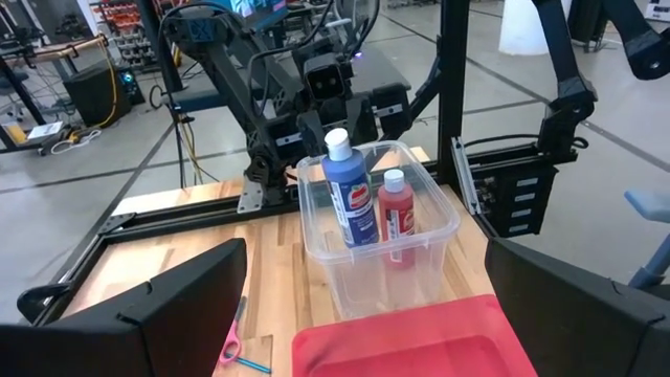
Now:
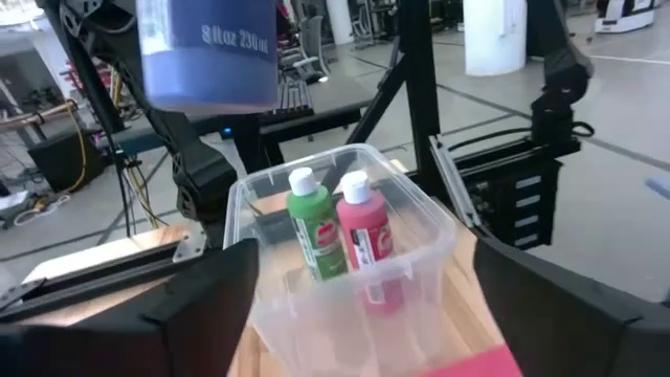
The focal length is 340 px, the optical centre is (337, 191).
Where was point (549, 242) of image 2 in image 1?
[537, 232]
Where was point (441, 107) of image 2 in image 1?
[467, 83]
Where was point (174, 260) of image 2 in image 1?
[238, 211]
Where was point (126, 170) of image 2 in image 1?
[179, 125]
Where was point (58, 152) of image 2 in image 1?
[91, 87]
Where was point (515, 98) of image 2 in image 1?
[544, 83]
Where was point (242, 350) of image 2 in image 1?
[298, 282]
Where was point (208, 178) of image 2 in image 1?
[276, 150]
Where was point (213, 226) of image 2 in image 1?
[274, 189]
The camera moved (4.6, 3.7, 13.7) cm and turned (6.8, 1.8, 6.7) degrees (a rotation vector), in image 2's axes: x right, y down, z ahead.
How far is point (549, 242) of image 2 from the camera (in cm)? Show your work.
In image 1: (537, 232)
Lens distortion: small
Without the rotation = (537, 232) rotated by (-6.8, -1.8, -6.7) degrees = (532, 249)
Parallax in x = 532 − 549 = -17 px
Pixels from centre = 532 − 337 = 195 px
Depth = (focal length × move right − pixels from centre × move ahead) ÷ parallax = (340 × 4.6 − 195 × 13.7) ÷ (-17) = (1564 − 2671.5) ÷ (-17) = -1107.5 ÷ (-17) = 65.1 cm
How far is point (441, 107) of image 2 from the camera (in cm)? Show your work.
In image 1: (467, 83)
Lens distortion: small
Without the rotation = (467, 83) rotated by (-6.8, -1.8, -6.7) degrees = (440, 114)
Parallax in y = 114 − 107 = 7 px, too small to triangulate
Depth ≈ 362.9 cm
